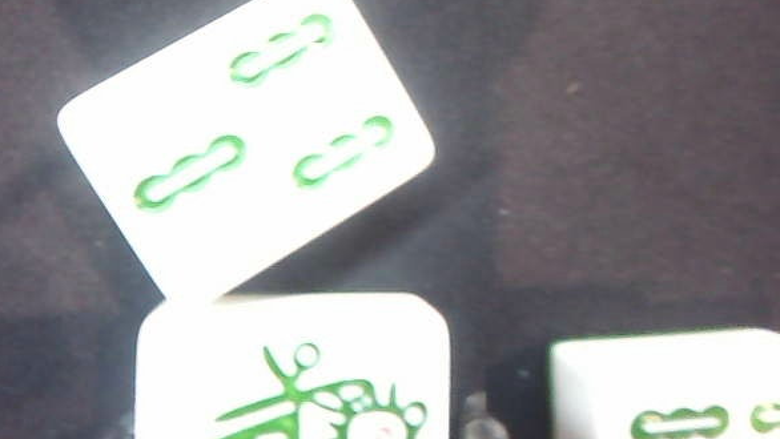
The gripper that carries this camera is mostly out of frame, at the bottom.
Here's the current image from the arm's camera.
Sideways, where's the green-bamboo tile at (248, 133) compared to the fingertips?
0.3 inches left
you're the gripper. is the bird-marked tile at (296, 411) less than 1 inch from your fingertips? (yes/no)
yes
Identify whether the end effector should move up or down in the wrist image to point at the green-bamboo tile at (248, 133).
up
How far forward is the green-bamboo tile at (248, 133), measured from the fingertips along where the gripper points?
0.5 inches
